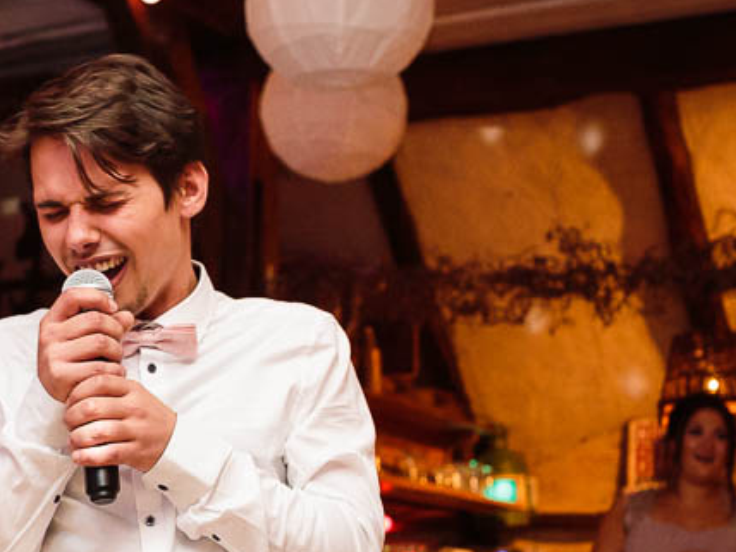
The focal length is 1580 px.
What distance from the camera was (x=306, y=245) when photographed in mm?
8774

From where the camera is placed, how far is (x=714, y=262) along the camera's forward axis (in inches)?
239

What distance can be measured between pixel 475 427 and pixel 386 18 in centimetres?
507

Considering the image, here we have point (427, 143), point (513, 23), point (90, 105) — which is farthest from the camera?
point (427, 143)

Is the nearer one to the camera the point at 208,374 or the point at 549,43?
the point at 208,374

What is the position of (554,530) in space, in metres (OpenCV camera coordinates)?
(1.08, 1.48, 9.22)

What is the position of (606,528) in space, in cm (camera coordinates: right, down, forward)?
(75, 80, 506)

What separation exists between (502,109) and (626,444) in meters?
2.63

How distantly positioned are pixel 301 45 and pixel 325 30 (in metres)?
0.08

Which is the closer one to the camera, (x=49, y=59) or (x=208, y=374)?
(x=208, y=374)

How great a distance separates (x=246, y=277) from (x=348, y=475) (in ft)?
14.5

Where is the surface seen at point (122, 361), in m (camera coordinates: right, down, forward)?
(-0.25, 0.09, 1.63)

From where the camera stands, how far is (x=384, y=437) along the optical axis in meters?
7.60

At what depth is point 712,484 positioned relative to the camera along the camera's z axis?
5.01 meters

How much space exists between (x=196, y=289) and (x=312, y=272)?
4625 millimetres

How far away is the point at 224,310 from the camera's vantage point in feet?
5.74

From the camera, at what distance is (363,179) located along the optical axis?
8442mm

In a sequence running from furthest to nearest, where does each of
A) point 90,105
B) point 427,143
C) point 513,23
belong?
point 427,143 > point 513,23 > point 90,105

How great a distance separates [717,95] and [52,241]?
6785 mm

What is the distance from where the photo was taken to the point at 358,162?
189 inches

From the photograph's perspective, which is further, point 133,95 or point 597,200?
point 597,200

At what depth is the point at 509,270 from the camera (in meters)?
6.28

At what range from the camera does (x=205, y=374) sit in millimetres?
1679
